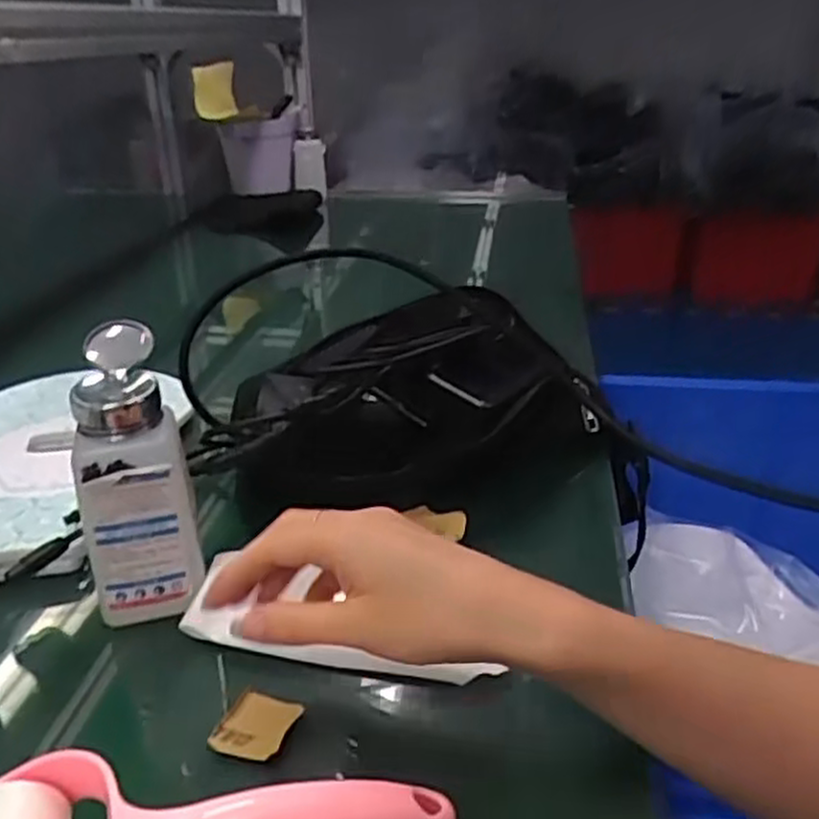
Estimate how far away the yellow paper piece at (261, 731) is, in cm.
34.3
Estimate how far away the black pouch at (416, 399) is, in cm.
53.1
